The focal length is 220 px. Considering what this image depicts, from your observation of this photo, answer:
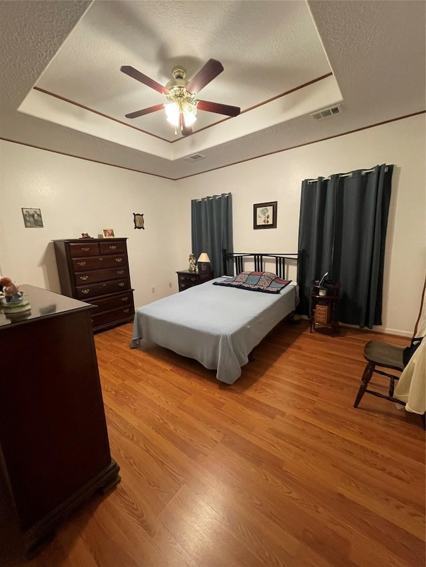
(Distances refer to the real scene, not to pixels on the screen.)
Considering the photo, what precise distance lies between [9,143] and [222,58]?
2620mm

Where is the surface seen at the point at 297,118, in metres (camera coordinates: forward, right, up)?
(2.49, 0.94, 1.83)

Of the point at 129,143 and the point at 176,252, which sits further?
the point at 176,252

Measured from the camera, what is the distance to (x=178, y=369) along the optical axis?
2.38 metres

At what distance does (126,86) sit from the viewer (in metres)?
2.25

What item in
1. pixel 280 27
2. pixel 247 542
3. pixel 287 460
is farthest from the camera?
pixel 280 27

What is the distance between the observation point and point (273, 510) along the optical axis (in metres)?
1.15

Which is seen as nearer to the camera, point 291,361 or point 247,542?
point 247,542

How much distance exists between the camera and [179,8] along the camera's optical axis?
1.52 meters

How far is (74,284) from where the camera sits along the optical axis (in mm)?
3014

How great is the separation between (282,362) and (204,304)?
1.08 m

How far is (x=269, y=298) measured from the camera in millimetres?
2814

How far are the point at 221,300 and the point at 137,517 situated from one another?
2010 mm

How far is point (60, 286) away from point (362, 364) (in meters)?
3.93

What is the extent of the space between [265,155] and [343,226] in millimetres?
1623

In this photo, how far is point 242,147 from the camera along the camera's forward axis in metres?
3.23

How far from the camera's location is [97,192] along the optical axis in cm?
356

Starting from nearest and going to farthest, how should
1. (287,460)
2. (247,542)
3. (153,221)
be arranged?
(247,542) < (287,460) < (153,221)

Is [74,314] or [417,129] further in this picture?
[417,129]

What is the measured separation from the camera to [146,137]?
3.29m

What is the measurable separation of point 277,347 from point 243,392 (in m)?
0.92

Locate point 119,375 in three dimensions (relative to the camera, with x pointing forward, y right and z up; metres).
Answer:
(2.31, -0.96, -0.94)

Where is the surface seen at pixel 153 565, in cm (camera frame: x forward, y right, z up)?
(96, -26, -121)
